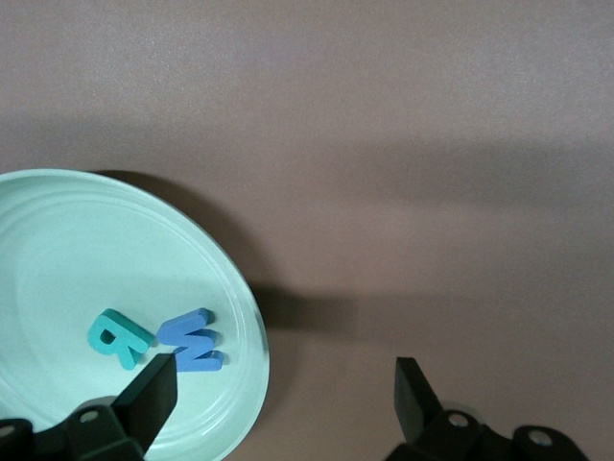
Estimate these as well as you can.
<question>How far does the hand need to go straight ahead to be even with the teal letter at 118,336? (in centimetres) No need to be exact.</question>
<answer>5 centimetres</answer>
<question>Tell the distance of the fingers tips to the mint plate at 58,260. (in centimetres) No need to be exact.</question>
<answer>15 centimetres</answer>
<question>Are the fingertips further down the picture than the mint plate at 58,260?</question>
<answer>yes</answer>
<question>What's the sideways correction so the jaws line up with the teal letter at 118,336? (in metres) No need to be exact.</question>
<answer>left by 0.10 metres</answer>
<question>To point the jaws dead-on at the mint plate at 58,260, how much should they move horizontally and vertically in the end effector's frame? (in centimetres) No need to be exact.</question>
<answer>left by 13 centimetres / up by 4 centimetres</answer>
